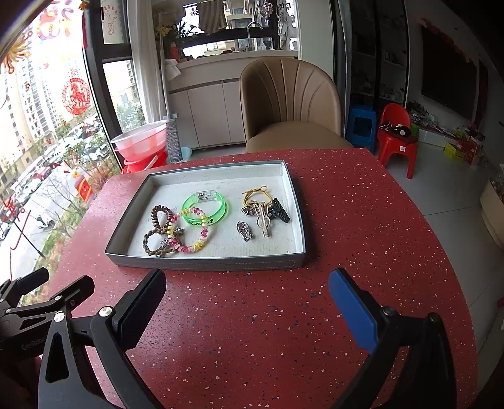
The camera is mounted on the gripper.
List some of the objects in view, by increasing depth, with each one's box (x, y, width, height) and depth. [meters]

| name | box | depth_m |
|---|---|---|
| pink yellow beaded bracelet | [167, 207, 41, 45] | 0.264 |
| shallow gray box | [106, 160, 200, 111] | 0.272 |
| silver hair clip | [236, 221, 18, 21] | 0.283 |
| black hair clip | [268, 198, 22, 25] | 0.285 |
| silver hair clip | [253, 202, 17, 36] | 0.293 |
| yellow hair tie | [242, 186, 31, 20] | 0.327 |
| green plastic bracelet | [182, 190, 45, 36] | 0.332 |
| pink plastic basin | [111, 120, 56, 42] | 0.895 |
| brown leather chair | [240, 57, 113, 95] | 0.921 |
| red plastic chair | [377, 103, 40, 76] | 1.144 |
| blue plastic stool | [345, 105, 32, 49] | 1.412 |

